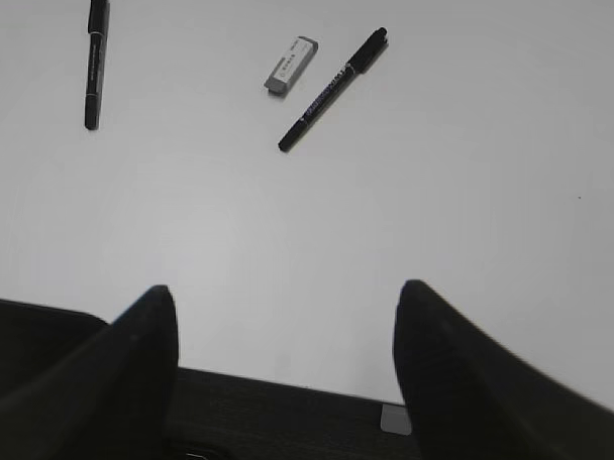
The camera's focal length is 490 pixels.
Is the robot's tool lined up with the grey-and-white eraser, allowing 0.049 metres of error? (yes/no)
Yes.
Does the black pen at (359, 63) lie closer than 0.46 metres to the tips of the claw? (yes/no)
Yes.
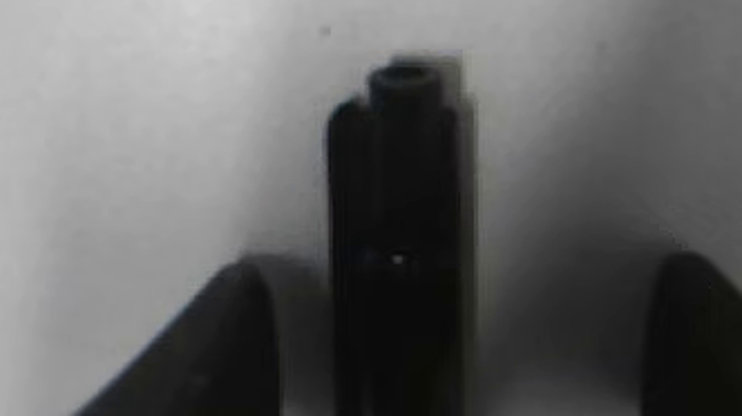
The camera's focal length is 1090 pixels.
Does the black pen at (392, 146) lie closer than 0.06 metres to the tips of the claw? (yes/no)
Yes.
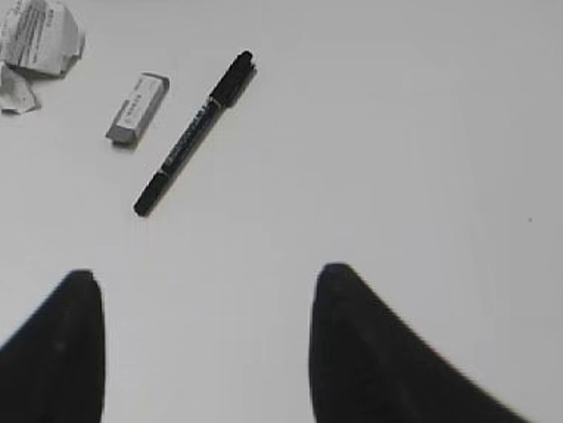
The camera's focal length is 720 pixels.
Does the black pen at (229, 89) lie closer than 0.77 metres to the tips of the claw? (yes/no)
Yes.
